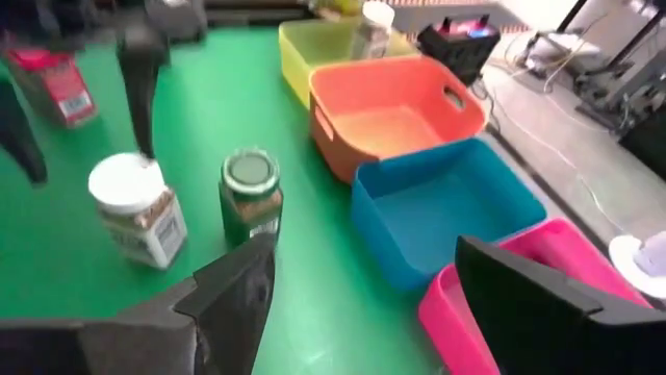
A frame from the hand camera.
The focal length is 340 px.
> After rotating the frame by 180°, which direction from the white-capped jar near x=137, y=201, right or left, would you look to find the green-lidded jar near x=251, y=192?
Left.
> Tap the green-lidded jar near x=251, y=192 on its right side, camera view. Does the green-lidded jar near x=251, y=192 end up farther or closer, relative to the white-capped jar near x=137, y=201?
Closer.
